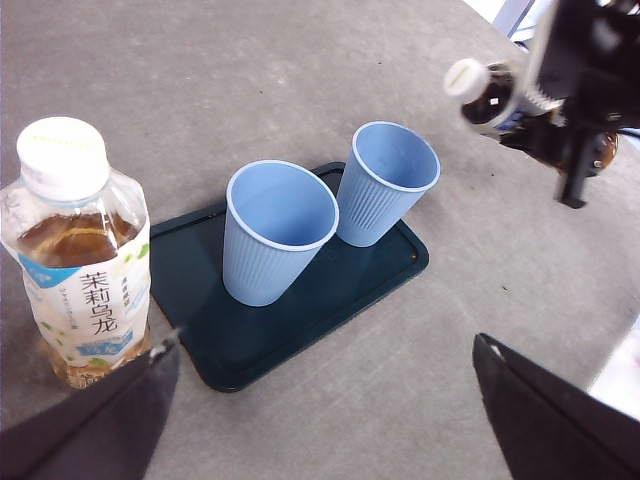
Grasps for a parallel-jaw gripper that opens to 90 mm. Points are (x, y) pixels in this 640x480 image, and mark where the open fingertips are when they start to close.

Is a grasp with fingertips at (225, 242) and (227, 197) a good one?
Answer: No

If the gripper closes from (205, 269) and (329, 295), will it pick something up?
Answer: No

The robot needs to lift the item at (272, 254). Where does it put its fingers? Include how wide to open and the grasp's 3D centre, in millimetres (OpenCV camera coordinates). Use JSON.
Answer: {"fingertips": [[212, 222], [325, 262]], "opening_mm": 90, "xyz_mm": [-43, 2, 342]}

